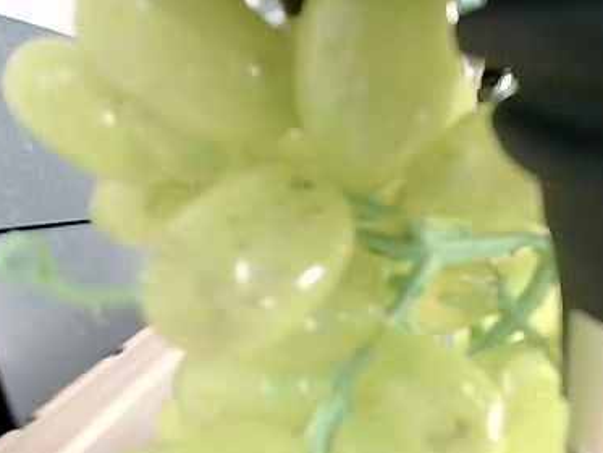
Question: If I'm looking through this camera, how far away is the surface at (202, 324)? Give it in cm. A rough figure will do. Reply in plain English.
Answer: Close to 8 centimeters.

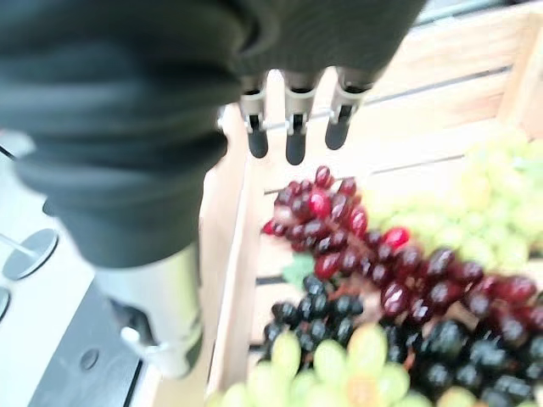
Question: If I'm looking through this camera, how far away is the surface at (342, 328)? Give it in cm. A rough figure will do. Reply in plain English.
Answer: Close to 21 centimeters.

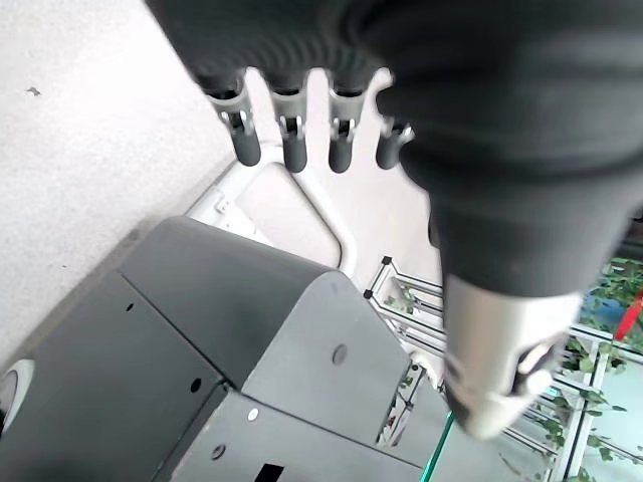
Question: If I'm looking through this camera, how far away is the surface at (351, 402)? Give it in cm. A rough figure will do. Reply in plain English.
Answer: Close to 39 centimeters.

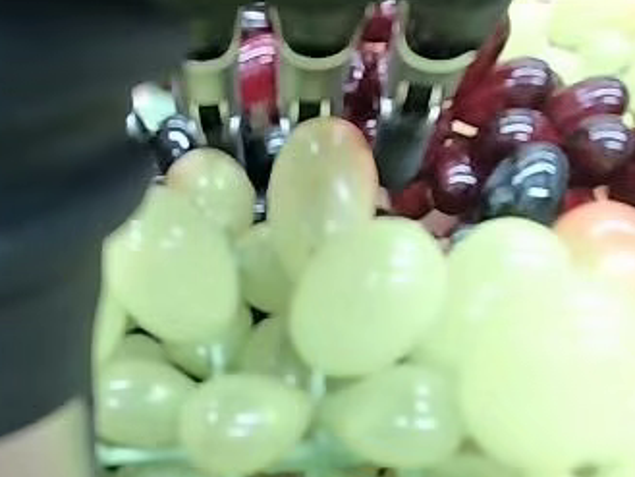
Question: If I'm looking through this camera, how far away is the surface at (286, 236)? Give it in cm. A rough figure will do. Reply in plain English.
Answer: Close to 13 centimeters.

